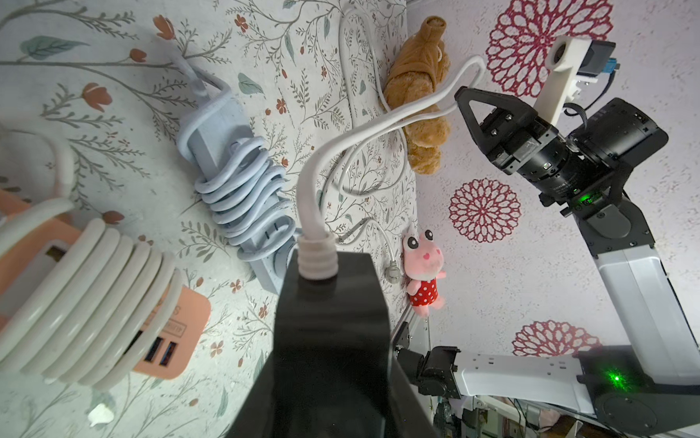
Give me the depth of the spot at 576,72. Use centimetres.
31.9 centimeters

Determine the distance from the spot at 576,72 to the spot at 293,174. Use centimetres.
34.9 centimeters

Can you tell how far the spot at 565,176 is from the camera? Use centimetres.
33.7 centimeters

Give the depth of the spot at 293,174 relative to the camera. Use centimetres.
29.7 centimeters

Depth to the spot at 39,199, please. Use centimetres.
13.4 centimeters

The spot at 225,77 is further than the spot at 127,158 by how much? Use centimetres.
5.5 centimeters

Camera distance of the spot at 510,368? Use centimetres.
48.2 centimeters

